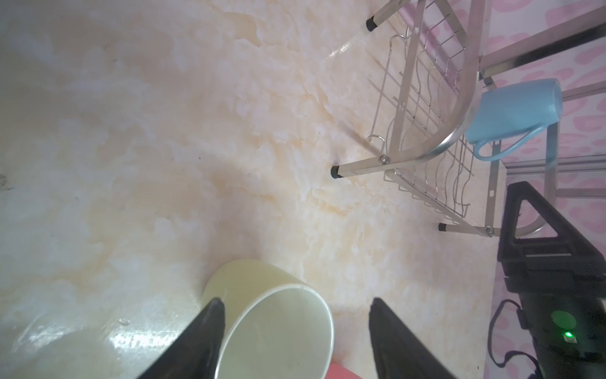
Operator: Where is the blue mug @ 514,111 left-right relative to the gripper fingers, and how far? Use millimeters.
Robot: right: 340 millimeters
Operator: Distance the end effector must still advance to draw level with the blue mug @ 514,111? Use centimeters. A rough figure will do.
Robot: 27 centimeters
